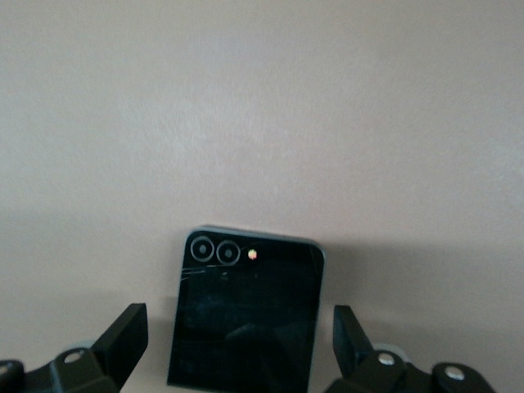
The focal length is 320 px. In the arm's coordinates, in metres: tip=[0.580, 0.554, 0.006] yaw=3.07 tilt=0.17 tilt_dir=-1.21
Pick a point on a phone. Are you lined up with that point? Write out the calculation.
Phone: at (250, 294)
Going straight down, the gripper lands at: (243, 312)
Error right in the image ≈ 0.003 m
Error up in the image ≈ 0.010 m
Image right, in the arm's axes = (cos(yaw), sin(yaw)) = (cos(3.07), sin(3.07)) = (-0.997, 0.072)
Image up, in the arm's axes = (-sin(yaw), cos(yaw)) = (-0.072, -0.997)
Move = error right · image right + error up · image up = 0.003 · (-0.997, 0.072) + 0.010 · (-0.072, -0.997) = (-0.004, -0.010) m
Target = tip + move = (0.580, 0.554) + (-0.004, -0.010) = (0.576, 0.544) m
Distance to move = √((-0.004)² + (-0.010)²) = 0.011 m
Lined up (within 0.02 m)? 0.011 < 0.02, so yes
